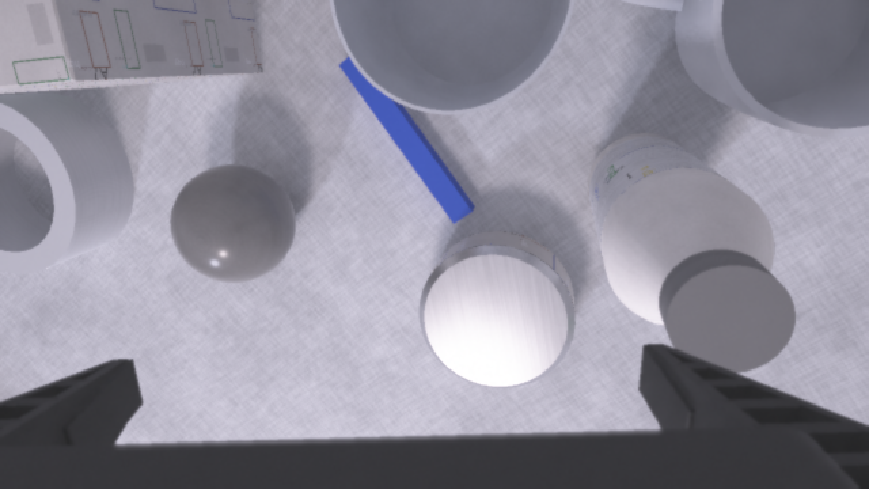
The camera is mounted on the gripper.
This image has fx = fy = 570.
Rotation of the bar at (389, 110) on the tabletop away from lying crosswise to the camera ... 53 degrees
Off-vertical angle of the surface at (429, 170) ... 90 degrees
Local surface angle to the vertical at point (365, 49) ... 4 degrees
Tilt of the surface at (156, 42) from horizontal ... 90 degrees
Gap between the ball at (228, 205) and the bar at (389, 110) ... 67 mm
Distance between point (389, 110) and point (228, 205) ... 97 mm
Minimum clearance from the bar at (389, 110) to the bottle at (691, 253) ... 62 mm
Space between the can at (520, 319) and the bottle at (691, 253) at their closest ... 32 mm
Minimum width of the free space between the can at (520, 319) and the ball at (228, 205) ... 79 mm
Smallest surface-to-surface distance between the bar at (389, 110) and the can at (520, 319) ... 11 mm
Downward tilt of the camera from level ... 69 degrees
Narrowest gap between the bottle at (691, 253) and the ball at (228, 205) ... 161 mm
